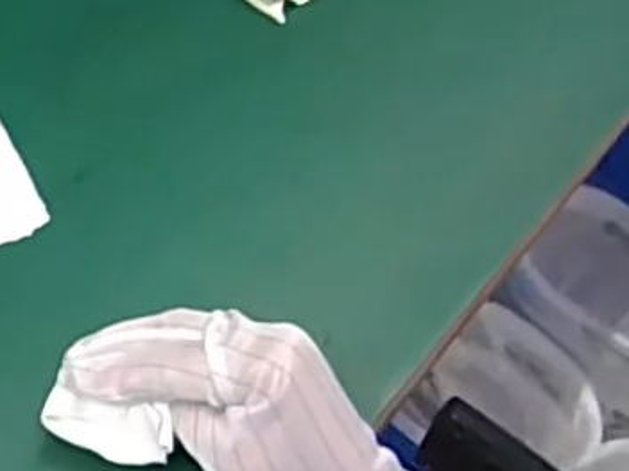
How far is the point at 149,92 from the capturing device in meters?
0.548

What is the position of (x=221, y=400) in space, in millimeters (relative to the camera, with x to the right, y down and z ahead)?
(-36, 63, 400)

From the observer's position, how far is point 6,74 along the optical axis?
539 millimetres

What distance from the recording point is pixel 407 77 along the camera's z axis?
57.6 centimetres

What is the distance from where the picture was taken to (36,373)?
46.1 centimetres

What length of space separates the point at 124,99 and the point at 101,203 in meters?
0.067

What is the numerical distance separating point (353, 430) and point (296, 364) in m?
0.035

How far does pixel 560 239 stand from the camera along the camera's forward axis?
117.4 cm

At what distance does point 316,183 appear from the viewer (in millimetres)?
541

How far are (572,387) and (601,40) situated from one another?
621 mm

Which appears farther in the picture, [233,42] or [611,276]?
[611,276]

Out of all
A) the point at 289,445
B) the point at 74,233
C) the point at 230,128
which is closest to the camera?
the point at 289,445

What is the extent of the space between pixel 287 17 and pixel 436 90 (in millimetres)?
99

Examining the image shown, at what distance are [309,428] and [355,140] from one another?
204mm

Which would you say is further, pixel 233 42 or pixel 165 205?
pixel 233 42

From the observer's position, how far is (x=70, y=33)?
55.9 cm

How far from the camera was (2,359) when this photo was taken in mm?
462

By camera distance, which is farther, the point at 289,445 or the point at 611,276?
the point at 611,276

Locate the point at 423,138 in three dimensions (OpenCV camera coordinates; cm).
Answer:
(5.7, -5.2, 55.1)

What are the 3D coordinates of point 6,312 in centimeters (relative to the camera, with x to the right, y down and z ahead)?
(-14.5, 3.7, 47.3)

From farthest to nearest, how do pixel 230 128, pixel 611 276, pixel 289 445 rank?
pixel 611 276, pixel 230 128, pixel 289 445

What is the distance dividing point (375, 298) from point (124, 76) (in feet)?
0.599

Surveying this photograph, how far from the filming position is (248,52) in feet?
1.903
